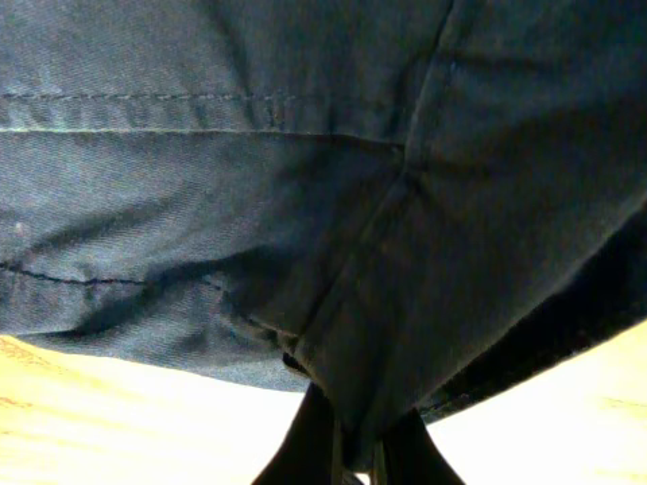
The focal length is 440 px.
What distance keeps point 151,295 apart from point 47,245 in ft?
0.07

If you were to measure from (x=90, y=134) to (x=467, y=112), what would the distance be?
0.212ft

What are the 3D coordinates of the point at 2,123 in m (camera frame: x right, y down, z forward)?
(-0.057, -0.021, 0.082)

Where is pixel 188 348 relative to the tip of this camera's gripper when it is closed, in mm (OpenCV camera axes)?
(-36, -12, 2)

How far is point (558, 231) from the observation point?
0.07 meters

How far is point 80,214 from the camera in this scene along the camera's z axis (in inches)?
3.45

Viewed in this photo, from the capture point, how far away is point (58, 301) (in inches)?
3.89

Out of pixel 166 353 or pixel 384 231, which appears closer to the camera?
pixel 384 231

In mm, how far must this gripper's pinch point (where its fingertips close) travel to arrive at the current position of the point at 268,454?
37

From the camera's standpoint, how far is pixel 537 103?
0.206ft

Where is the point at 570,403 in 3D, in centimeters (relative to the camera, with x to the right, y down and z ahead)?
(5.1, 3.3, 8.6)

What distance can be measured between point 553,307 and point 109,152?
8.6 centimetres

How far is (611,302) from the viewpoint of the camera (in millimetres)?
73

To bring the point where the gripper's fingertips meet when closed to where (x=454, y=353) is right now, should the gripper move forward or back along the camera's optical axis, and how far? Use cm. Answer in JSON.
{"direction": "back", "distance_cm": 1.7}

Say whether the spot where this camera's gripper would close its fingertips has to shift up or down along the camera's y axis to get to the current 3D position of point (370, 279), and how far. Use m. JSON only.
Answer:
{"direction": "up", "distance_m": 0.027}

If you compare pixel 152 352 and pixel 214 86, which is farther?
pixel 152 352

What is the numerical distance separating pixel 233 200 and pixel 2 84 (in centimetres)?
4.4

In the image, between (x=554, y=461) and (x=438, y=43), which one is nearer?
(x=438, y=43)

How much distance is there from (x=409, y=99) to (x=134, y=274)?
2.59 inches

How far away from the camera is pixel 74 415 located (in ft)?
0.42

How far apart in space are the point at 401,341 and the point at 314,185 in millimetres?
33

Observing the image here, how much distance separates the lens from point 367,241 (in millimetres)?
80

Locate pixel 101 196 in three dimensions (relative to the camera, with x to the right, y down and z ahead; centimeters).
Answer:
(-4.1, -0.9, 8.5)

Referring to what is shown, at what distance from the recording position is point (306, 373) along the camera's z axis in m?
0.09

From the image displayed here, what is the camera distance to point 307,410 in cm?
7.5
